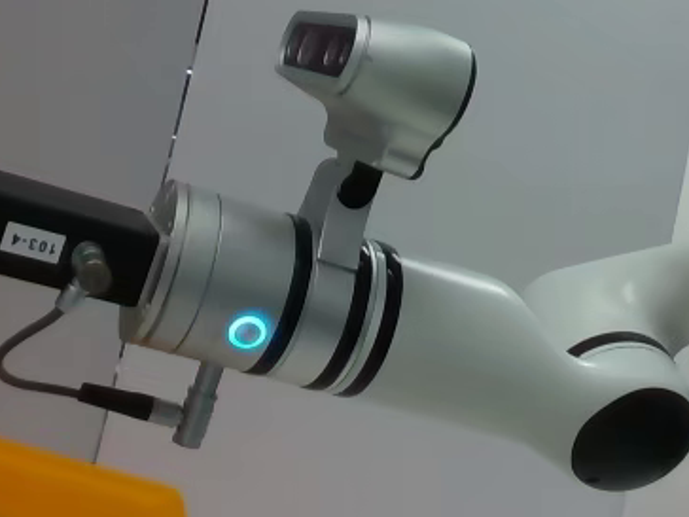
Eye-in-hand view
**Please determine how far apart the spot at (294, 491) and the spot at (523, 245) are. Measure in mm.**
It's about 252 mm.

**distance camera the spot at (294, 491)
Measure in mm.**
It's roughly 880 mm from the lens.

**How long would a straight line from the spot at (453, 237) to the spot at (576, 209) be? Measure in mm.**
Roughly 94 mm in a straight line.

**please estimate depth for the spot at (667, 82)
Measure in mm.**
Maybe 835 mm.

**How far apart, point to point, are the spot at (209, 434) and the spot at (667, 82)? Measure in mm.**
It comes to 437 mm.

